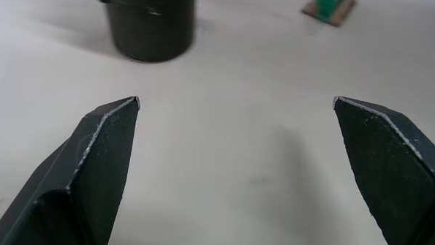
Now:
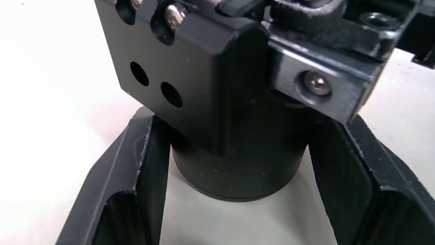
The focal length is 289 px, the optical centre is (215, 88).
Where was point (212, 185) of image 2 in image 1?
[145, 45]
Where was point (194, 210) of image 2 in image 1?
[137, 67]
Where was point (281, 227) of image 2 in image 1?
[187, 71]
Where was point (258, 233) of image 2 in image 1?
[174, 74]
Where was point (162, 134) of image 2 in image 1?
[114, 14]
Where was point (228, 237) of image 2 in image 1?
[157, 77]
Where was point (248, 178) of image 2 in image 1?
[164, 37]
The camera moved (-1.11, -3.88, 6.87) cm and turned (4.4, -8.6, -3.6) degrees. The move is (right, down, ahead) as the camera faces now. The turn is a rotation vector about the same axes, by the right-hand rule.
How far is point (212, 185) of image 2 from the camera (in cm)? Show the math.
Match in image 1: (145, 45)
Lens distortion: small
With the camera's turn undone = (145, 45) rotated by (-4.4, 8.6, 3.6) degrees = (192, 65)
Disparity in y = 65 − 185 = -120 px
Pixels from centre = 65 − 88 = -23 px
Depth = (focal length × move down − pixels from centre × move ahead) ÷ disparity = (289 × (-3.88) − (-23) × 6.87) ÷ (-120) = (-1121.32 − (-158.01)) ÷ (-120) = -963.31 ÷ (-120) = 8.0 cm
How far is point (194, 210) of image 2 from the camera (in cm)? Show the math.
Match in image 1: (137, 67)
Lens distortion: small
With the camera's turn undone = (137, 67) rotated by (-4.4, 8.6, 3.6) degrees = (183, 86)
Disparity in y = 86 − 210 = -124 px
Pixels from centre = 86 − 88 = -2 px
Depth = (focal length × move down − pixels from centre × move ahead) ÷ disparity = (289 × (-3.88) − (-2) × 6.87) ÷ (-124) = (-1121.32 − (-13.74)) ÷ (-124) = -1107.58 ÷ (-124) = 8.9 cm
